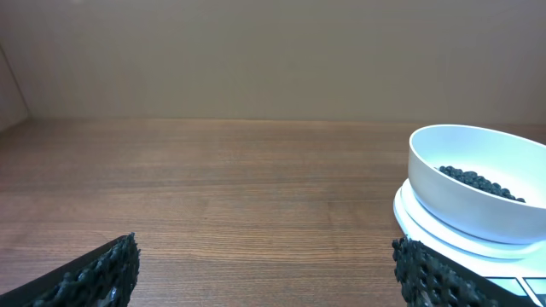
fingertips → the round white bowl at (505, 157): 383 mm
the small white rectangular digital scale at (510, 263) alignment move from the tool axis: 231 mm to the right / 141 mm down
remaining stroke from fingertips to the small white rectangular digital scale: 122 mm
